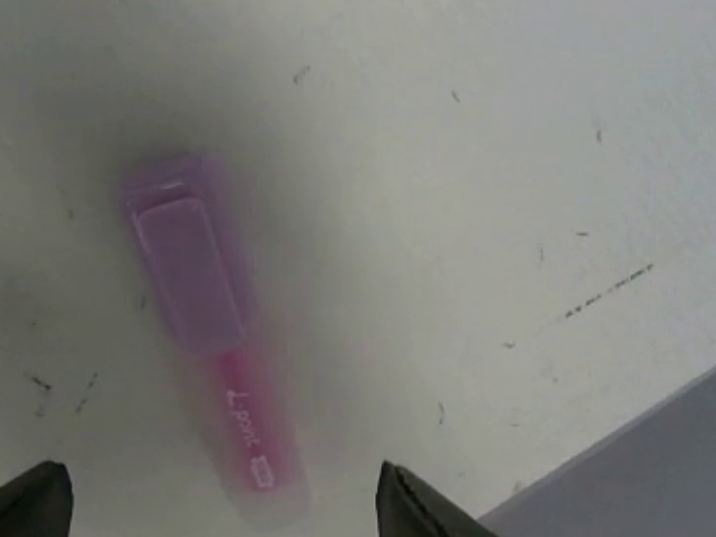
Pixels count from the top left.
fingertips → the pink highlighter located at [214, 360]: 52 mm
